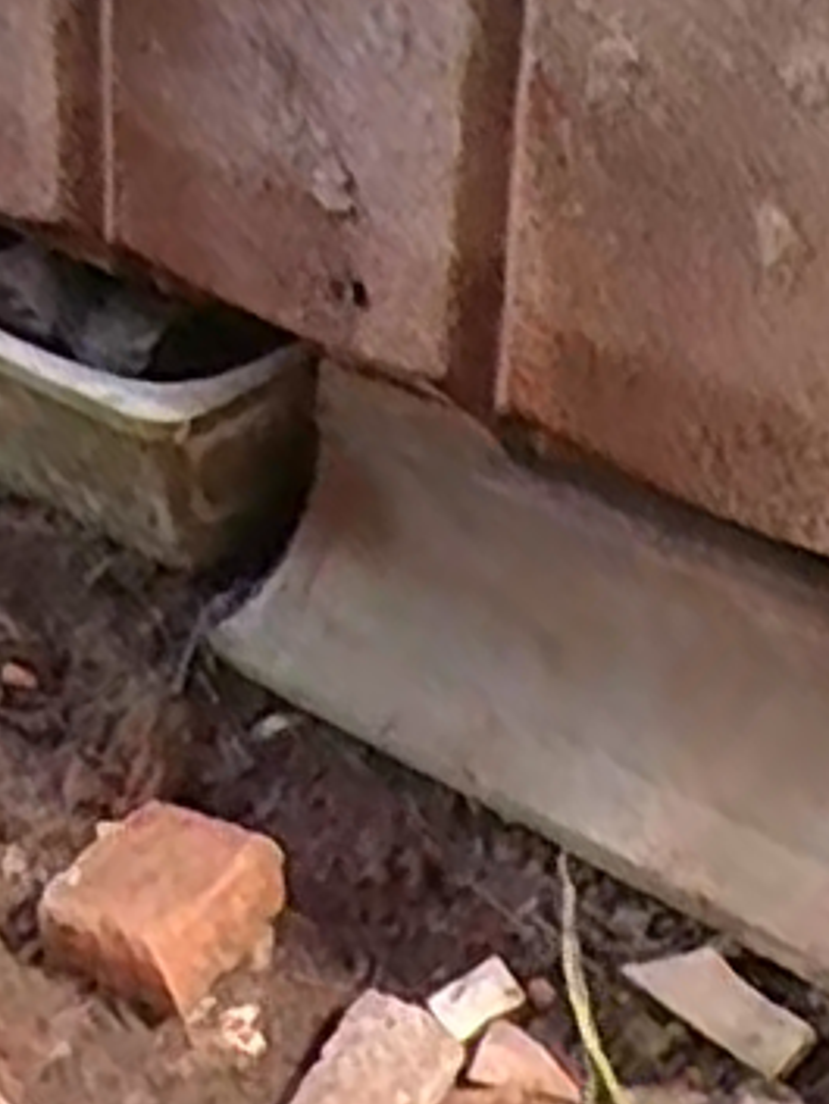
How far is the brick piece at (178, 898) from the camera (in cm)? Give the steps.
Endpoints: (79, 852), (266, 960)
Physical size ~ 9.9 cm
Size in the image = sqrt((266 - 79)**2 + (960 - 852)**2) = 216 px
Focal length ~ 1790 px
Depth = focal length * physical size / size in the image = 1790 * 9.9 / 216 = 82.0 cm
